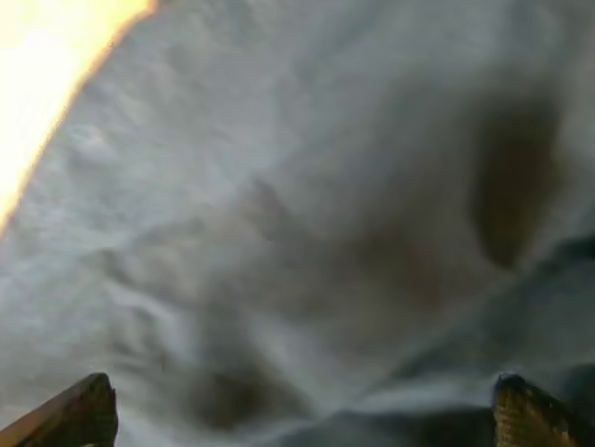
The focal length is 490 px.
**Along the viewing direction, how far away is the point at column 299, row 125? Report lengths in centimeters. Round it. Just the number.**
11

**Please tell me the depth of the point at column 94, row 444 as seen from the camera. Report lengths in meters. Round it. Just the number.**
0.09

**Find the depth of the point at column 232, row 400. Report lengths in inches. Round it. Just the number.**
5

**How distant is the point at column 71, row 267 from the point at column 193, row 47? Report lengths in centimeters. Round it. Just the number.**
7

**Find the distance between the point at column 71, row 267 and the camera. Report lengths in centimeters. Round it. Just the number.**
13

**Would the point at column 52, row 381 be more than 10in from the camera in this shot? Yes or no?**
No.

